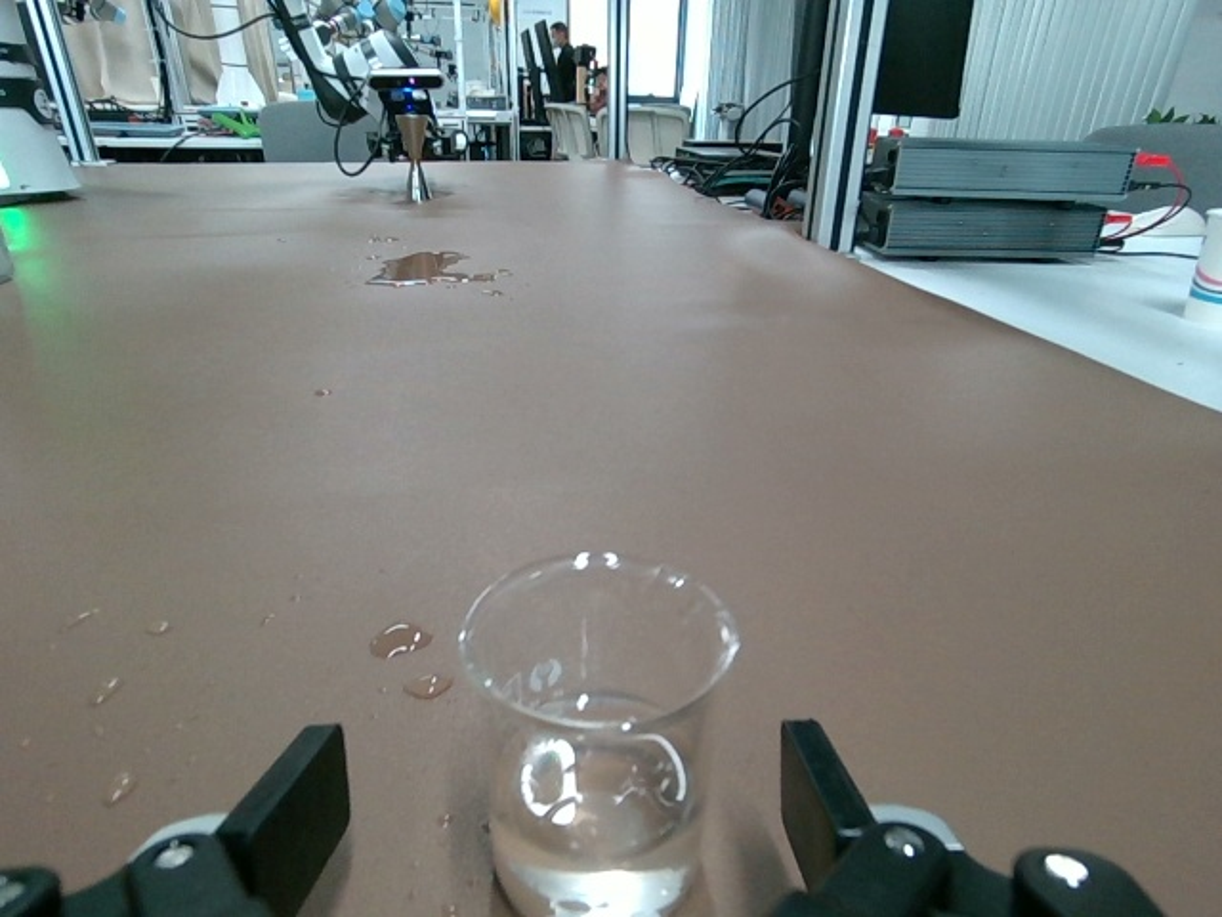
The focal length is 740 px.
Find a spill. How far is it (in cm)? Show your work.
Pixel: (401, 639)
Edges: (371, 646), (425, 632)
Apparent size = sqrt((425 - 371)^2 + (646 - 632)^2) = 56 px
True size ≈ 1.6 cm
Depth = focal length * true size / apparent size = 740 * 1.6 / 56 = 21.1 cm
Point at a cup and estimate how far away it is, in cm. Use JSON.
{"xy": [600, 650], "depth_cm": 22.1}
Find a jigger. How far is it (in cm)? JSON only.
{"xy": [413, 125], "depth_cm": 103.1}
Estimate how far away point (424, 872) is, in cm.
15.8
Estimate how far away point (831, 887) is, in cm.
9.1
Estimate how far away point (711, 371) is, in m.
0.443
